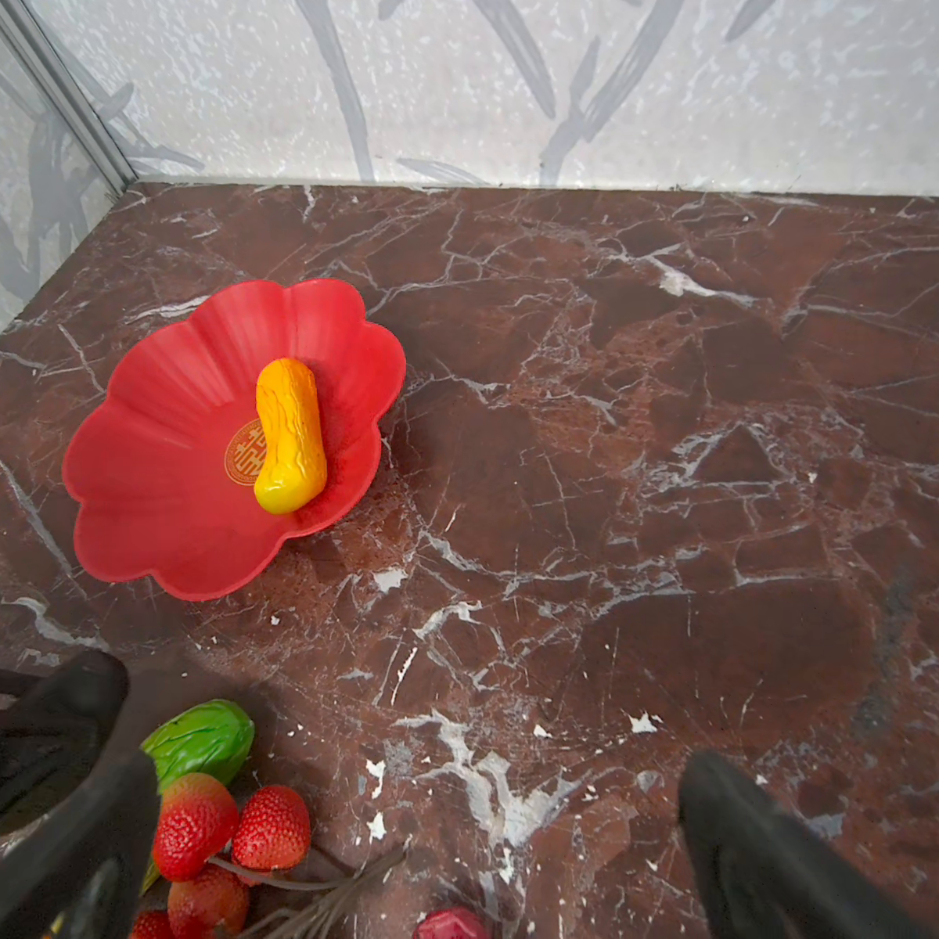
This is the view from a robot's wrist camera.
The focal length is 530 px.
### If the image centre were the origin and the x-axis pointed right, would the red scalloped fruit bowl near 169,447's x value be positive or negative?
negative

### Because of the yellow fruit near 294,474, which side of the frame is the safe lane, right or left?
right

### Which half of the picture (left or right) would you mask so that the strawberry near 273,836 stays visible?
right

